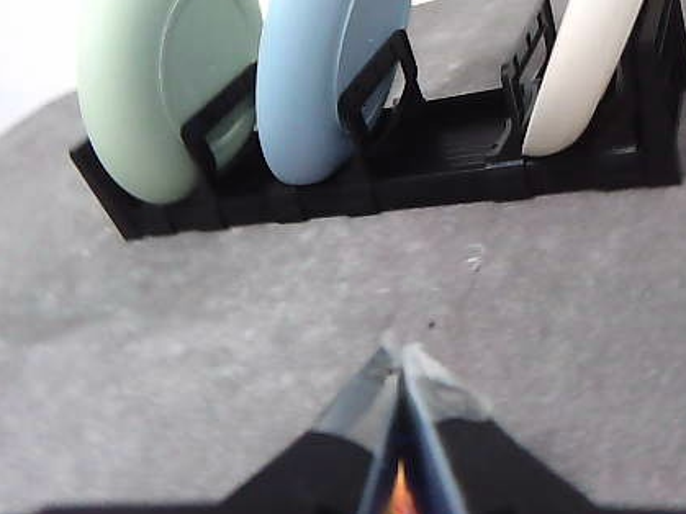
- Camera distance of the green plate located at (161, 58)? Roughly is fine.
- 18 inches.
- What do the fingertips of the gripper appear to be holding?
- Nothing at the fingertips
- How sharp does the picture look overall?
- The picture is somewhat soft and blurry, especially near the bottom.
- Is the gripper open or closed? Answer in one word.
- Closed
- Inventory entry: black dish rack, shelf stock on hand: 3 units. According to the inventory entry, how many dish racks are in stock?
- 3 units
